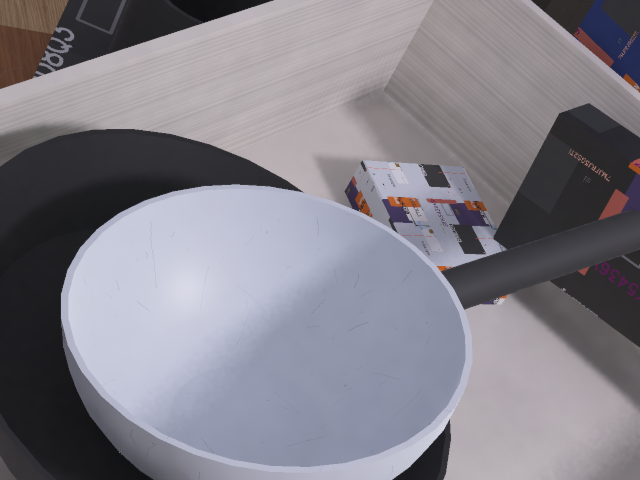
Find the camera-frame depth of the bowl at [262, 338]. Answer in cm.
77.9 cm or so.
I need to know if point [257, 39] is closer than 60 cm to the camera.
No.
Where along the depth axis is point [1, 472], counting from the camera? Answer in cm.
Roughly 76.2 cm.
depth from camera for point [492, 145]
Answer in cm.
Maybe 106.6 cm.
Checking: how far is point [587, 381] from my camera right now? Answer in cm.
The camera is 97.7 cm from point [587, 381].
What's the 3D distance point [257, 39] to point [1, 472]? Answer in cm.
I get 28.3 cm.
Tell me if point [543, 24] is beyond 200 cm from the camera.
No.
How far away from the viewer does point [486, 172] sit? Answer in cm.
Looks like 107.6 cm.
